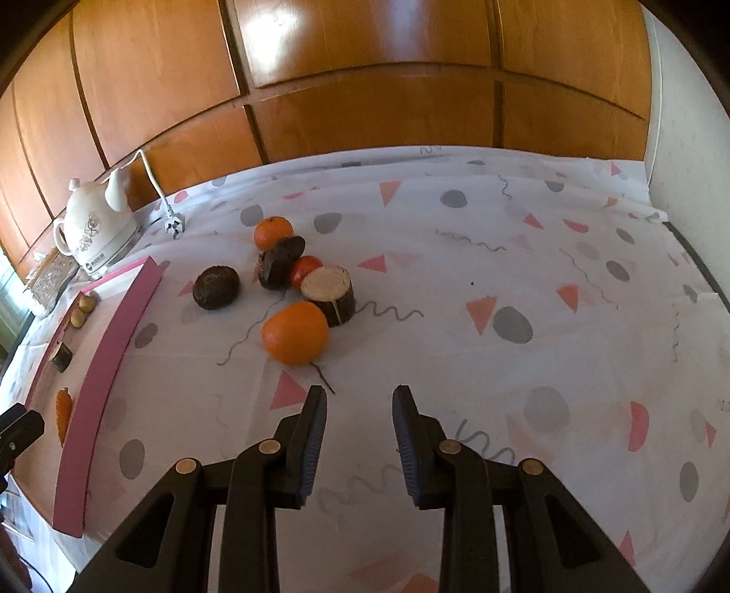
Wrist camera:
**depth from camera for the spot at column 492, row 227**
24.3 centimetres

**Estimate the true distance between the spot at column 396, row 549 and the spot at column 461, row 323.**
14.0 centimetres

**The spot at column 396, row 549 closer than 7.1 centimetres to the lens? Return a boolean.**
false

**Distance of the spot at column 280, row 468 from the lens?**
7.1 centimetres

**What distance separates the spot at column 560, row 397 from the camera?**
12.9 centimetres

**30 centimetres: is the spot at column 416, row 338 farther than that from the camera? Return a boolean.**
false

